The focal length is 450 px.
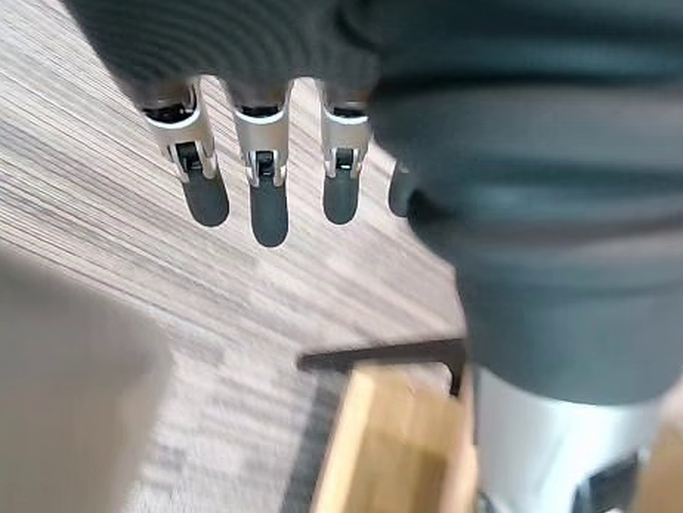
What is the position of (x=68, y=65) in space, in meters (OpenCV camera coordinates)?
(-0.297, -0.208, 0.478)

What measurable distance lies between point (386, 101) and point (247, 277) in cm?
52.4

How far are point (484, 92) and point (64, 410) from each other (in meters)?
0.479

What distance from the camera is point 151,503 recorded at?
426mm

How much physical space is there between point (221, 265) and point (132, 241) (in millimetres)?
107

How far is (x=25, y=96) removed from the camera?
0.444m

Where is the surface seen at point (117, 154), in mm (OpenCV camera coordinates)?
(-252, -115, 490)

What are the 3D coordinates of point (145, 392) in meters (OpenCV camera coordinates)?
(-0.208, 0.144, 0.446)

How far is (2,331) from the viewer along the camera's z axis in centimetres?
38.1

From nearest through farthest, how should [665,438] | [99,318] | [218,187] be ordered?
[218,187] → [665,438] → [99,318]

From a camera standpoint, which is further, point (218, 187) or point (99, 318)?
point (99, 318)

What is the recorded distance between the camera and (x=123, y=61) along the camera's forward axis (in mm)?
76

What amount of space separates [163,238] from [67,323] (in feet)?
0.453

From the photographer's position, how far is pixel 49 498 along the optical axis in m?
0.373

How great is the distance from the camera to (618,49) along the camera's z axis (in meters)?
0.040

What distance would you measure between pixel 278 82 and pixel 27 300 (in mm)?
437

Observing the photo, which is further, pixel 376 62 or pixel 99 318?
pixel 99 318

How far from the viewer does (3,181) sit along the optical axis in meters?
0.412

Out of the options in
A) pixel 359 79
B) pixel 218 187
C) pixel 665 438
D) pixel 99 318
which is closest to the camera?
pixel 359 79

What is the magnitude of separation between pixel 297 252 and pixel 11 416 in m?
0.376

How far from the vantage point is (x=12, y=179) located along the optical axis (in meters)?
0.417

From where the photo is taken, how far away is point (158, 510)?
1.407 ft
